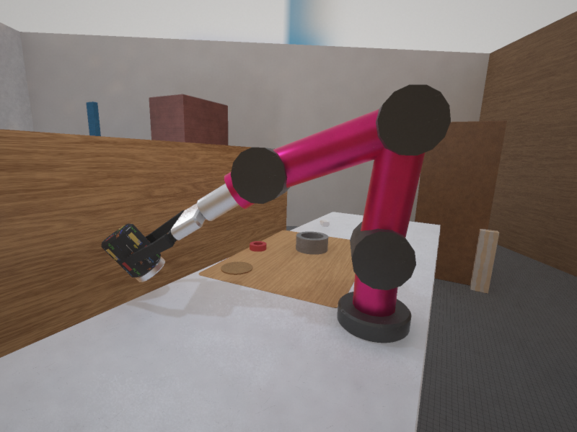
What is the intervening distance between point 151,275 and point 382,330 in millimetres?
470

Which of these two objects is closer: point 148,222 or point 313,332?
point 313,332

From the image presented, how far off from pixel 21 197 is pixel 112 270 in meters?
0.31

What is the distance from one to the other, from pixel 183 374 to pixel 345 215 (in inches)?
49.99

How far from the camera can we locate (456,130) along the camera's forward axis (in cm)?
232.7

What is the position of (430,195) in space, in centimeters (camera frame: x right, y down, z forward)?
(122.9, -17.7, 249.4)

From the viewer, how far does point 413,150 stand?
43.2 cm

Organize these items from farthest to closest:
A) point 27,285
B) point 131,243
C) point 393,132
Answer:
point 27,285, point 131,243, point 393,132

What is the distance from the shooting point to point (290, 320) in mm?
552

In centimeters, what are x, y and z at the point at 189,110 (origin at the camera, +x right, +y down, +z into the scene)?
(-58.1, -61.9, 169.4)

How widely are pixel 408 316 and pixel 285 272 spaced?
34.5 centimetres

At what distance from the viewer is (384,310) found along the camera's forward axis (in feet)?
1.67

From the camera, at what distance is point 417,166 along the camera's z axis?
46.1 cm

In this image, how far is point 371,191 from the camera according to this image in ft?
1.62

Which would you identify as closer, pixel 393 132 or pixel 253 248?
pixel 393 132

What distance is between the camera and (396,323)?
490 mm

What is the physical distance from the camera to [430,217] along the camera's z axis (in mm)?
2522

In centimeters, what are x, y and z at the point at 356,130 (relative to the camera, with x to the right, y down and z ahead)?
(11.0, -13.8, 46.8)

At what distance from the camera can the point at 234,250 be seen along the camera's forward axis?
4.604 ft

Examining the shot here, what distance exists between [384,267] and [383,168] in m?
0.16

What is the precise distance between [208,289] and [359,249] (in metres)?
0.38

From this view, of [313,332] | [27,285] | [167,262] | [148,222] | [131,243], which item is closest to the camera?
[313,332]

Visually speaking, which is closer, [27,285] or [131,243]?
[131,243]
